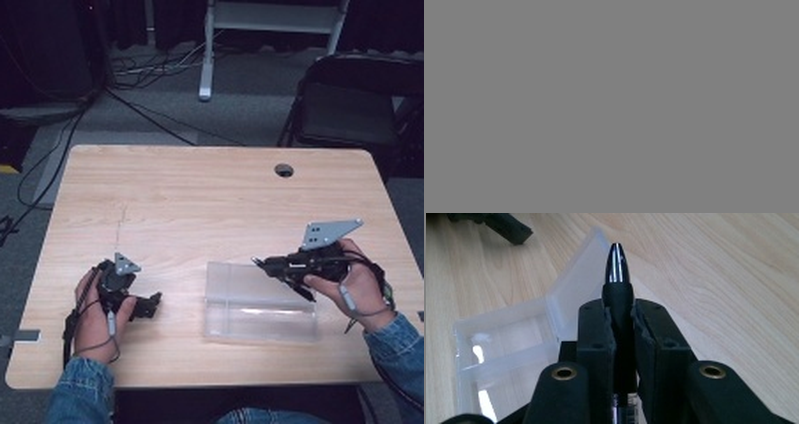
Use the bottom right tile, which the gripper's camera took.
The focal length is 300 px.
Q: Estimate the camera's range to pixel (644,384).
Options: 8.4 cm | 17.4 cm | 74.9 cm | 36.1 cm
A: 8.4 cm
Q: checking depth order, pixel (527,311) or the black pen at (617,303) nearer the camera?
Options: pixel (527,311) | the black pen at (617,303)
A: the black pen at (617,303)
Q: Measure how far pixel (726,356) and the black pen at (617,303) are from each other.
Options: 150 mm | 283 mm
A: 150 mm
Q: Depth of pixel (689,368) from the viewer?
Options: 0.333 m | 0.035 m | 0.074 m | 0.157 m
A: 0.074 m
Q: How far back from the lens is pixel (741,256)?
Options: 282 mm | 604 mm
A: 282 mm
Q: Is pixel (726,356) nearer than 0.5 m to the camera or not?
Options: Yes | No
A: Yes
